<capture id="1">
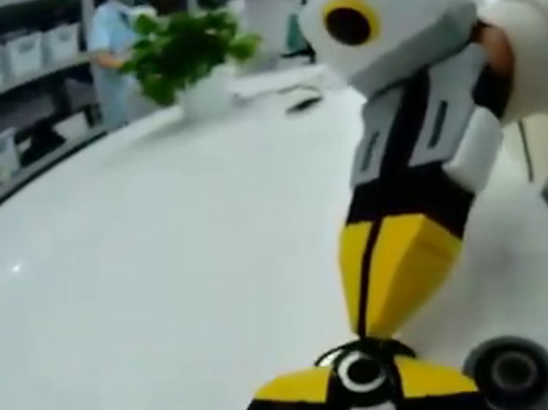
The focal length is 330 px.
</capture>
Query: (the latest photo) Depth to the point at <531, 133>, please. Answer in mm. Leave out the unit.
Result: 250
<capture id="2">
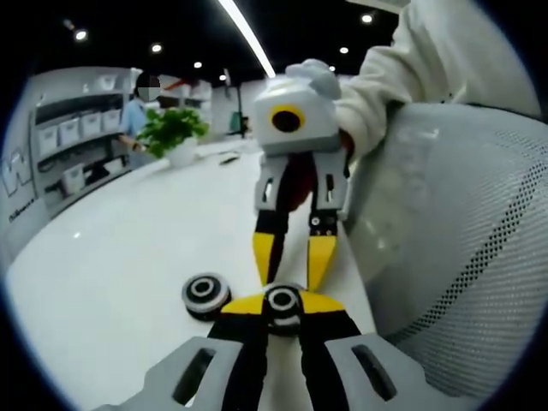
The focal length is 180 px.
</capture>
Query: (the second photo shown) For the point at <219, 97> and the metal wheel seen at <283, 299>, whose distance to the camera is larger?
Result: point at <219, 97>
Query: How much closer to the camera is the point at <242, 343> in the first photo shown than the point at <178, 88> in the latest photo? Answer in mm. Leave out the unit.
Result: 2411
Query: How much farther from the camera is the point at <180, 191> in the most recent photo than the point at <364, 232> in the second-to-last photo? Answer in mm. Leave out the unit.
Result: 275
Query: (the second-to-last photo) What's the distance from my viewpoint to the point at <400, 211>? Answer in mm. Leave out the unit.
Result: 120
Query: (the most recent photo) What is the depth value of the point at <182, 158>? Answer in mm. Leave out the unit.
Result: 734
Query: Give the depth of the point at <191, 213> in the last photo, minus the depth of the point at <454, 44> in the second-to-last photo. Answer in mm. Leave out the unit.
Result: 175
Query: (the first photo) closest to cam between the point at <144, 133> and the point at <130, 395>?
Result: point at <130, 395>
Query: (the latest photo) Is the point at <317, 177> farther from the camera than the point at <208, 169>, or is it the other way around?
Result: point at <208, 169>
